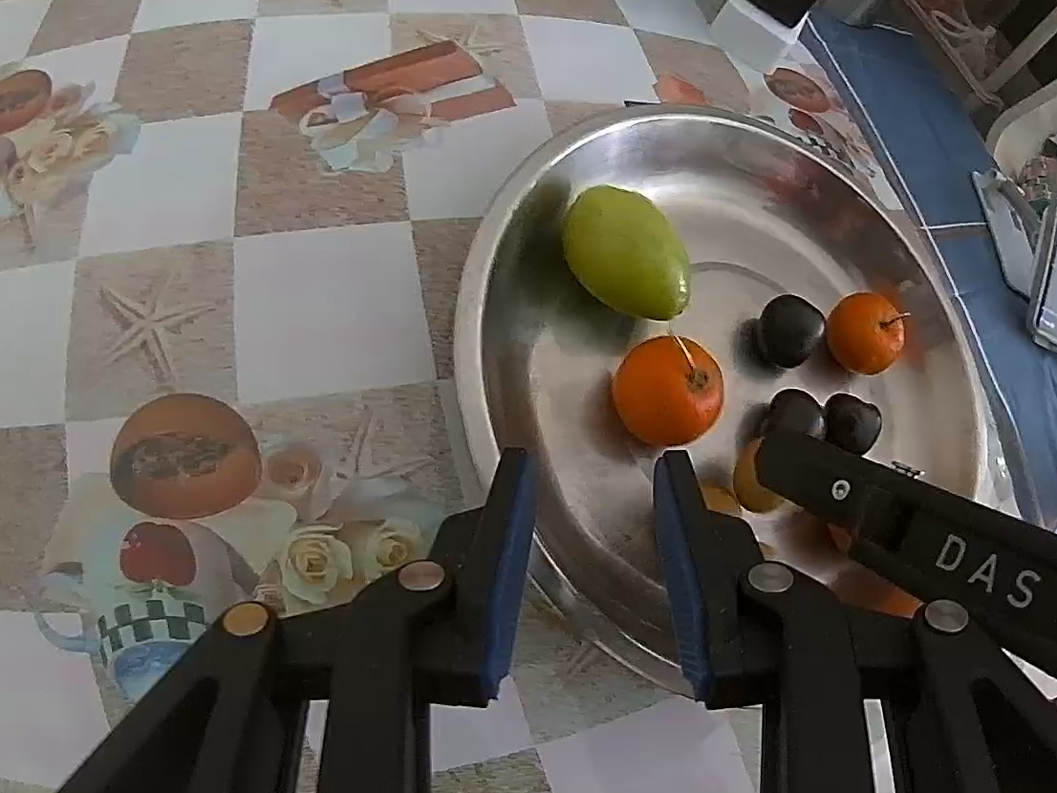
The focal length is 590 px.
Prompt: Measure longest side of the bagged green fruit seen at (623, 247).
Response: 5.2 cm

Prompt: Before I do anything, I need to know how wide the bagged green fruit seen at (623, 247) is.
Response: 3.6 cm

Prompt: Which is more close to camera, the bagged green fruit seen at (623, 247) or the tray?
Response: the bagged green fruit

Prompt: The bagged green fruit seen at (623, 247) to the tray seen at (766, 218), how far?
Response: 10.2 cm

